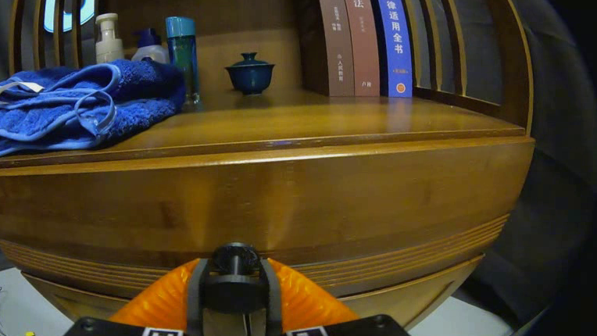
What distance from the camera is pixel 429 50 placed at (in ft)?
0.922

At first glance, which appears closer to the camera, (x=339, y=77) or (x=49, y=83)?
(x=49, y=83)

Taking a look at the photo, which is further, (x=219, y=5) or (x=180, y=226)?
(x=219, y=5)

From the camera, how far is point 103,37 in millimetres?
242

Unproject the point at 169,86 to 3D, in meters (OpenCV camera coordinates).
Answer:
(-0.126, -0.097, 0.223)

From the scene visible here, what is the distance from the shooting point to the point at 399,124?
16.5 cm

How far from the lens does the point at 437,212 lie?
0.152 metres

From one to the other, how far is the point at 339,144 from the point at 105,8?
542 mm

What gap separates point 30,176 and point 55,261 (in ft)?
0.277

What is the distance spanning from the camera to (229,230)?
0.418ft

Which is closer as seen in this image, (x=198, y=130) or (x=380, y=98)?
(x=198, y=130)

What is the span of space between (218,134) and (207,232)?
6.5 cm

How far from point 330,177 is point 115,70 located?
161 millimetres

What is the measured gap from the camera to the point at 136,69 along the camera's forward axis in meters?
0.154

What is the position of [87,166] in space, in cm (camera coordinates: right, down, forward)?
(-11.5, 0.0, 10.6)

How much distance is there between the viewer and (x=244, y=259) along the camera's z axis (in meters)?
0.130

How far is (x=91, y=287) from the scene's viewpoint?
127 mm

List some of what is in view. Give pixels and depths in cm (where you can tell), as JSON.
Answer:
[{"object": "glossy wooden countertop", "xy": [324, 121], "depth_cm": 17.2}, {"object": "folded blue terry towel", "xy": [73, 106]}, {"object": "brown wooden drawer", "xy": [245, 208], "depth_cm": 12.4}]
